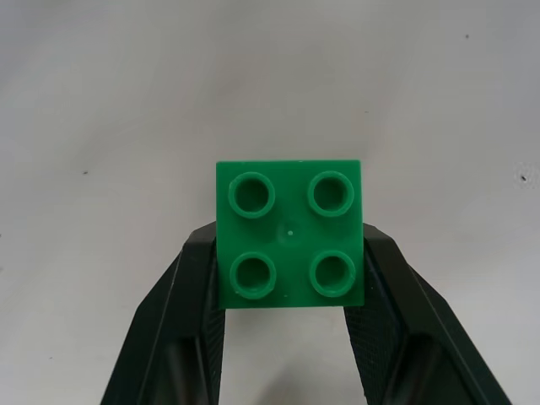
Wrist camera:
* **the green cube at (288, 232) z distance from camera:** 2.9 inches
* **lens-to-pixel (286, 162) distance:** 2.9 inches
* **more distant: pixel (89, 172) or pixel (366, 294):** Pixel (89, 172)
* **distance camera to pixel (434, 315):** 2.4 inches
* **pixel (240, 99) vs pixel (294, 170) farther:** Pixel (240, 99)
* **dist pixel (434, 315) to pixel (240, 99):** 3.6 inches
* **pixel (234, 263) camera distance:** 2.8 inches
